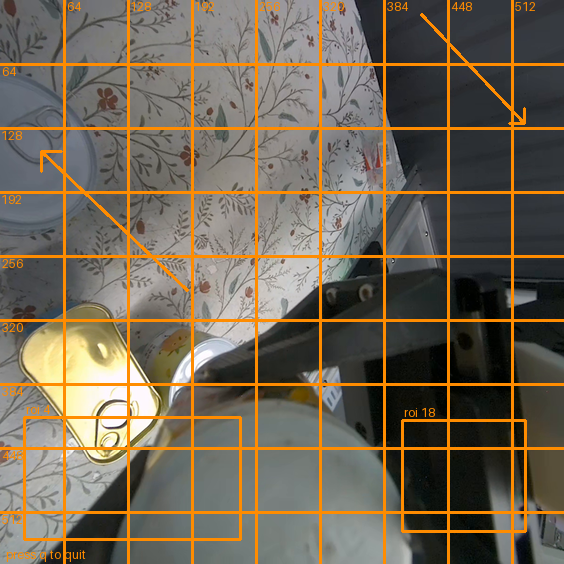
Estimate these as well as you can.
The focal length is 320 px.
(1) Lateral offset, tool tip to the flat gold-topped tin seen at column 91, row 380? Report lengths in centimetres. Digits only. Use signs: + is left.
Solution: +11.0
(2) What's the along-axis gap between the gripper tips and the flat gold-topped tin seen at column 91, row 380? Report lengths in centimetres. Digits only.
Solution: 9.7
